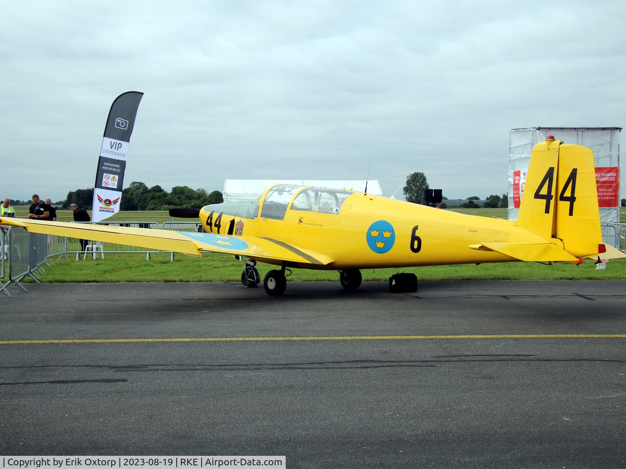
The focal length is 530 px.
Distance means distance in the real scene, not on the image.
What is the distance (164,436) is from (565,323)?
6.24 m

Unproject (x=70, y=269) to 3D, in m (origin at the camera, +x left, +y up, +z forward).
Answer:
(6.82, -0.98, 15.12)

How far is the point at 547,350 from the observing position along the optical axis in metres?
6.30

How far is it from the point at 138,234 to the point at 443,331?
5.91m

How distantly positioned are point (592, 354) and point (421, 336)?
2.00m

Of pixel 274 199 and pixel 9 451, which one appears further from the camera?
pixel 274 199

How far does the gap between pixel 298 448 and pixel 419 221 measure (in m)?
6.44

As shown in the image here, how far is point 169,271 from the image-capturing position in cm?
1488

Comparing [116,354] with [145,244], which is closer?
[116,354]

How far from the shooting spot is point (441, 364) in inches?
228

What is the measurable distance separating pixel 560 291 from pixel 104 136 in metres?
15.3

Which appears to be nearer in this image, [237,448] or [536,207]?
[237,448]

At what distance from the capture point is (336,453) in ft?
12.1

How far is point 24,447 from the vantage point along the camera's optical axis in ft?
12.3

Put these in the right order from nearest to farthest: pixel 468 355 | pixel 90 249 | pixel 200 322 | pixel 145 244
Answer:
pixel 468 355 → pixel 200 322 → pixel 145 244 → pixel 90 249

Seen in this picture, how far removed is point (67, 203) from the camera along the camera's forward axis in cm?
7048

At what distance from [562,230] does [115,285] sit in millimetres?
9376

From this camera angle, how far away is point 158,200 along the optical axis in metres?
56.2

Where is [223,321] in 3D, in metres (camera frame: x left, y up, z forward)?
(1.36, -1.33, 8.13)

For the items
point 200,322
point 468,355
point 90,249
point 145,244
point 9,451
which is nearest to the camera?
point 9,451

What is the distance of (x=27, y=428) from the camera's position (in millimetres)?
4047

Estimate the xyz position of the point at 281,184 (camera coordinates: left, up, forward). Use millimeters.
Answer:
(694, 1100, 11763)

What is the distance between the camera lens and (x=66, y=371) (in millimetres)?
5495
